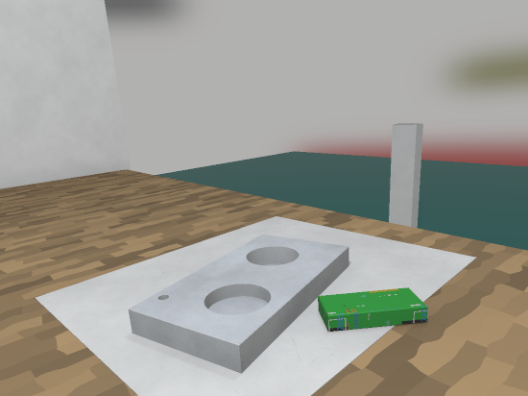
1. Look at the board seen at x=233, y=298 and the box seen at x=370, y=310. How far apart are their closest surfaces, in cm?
Approx. 0.9 cm.
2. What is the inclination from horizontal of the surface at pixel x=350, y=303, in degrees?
Approx. 0 degrees.
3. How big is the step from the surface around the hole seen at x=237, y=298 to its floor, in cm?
Approx. 1.0 cm.
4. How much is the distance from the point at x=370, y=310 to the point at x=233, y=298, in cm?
Approx. 9.5 cm.
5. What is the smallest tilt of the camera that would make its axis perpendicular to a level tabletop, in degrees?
Approx. 77 degrees.
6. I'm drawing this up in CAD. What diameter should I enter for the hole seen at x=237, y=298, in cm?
Approx. 4.4 cm.
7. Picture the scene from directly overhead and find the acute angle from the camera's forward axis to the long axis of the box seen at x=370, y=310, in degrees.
Approx. 85 degrees.
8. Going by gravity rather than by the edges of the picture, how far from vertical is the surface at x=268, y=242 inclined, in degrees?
Approx. 88 degrees.
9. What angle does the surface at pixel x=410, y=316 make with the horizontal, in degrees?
Approx. 90 degrees.
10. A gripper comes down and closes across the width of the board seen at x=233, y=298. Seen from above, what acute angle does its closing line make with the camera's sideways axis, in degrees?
Approx. 32 degrees.
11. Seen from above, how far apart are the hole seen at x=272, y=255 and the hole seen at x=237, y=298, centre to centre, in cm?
Approx. 7.9 cm.
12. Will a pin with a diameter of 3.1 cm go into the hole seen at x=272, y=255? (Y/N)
Y.
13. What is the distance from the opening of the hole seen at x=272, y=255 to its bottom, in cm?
Approx. 1.7 cm.
